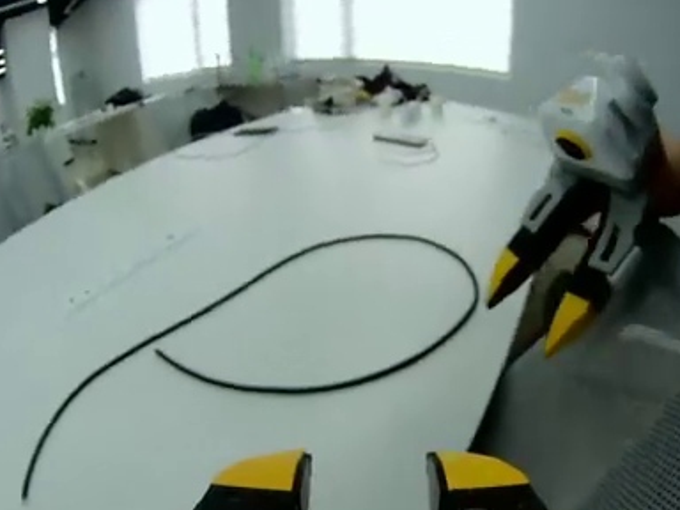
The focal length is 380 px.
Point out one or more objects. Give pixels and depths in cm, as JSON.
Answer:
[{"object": "wide white tabletop", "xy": [238, 195], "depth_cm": 80.3}]

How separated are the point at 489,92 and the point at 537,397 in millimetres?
2132

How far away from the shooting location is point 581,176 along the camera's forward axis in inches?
9.08

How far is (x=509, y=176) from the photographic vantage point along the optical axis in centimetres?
88.0

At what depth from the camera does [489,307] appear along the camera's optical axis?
27.8cm

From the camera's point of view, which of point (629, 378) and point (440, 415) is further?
point (440, 415)

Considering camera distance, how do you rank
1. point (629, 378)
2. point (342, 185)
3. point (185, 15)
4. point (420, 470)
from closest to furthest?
point (629, 378), point (420, 470), point (342, 185), point (185, 15)

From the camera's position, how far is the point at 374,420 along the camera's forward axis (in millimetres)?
334

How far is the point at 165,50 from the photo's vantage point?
2.952 meters

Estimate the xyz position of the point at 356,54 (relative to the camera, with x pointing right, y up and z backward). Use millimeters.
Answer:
(91, 1362, -2283)

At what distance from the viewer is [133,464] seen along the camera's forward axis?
0.284m

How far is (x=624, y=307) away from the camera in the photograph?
22.6 cm

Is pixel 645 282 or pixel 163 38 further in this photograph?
pixel 163 38

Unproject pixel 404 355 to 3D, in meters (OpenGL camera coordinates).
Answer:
(0.072, -0.111, -0.404)

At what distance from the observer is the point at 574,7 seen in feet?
4.820

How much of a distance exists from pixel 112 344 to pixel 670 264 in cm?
60.0

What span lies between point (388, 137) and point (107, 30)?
4.048 meters

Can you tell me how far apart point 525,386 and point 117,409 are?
431mm
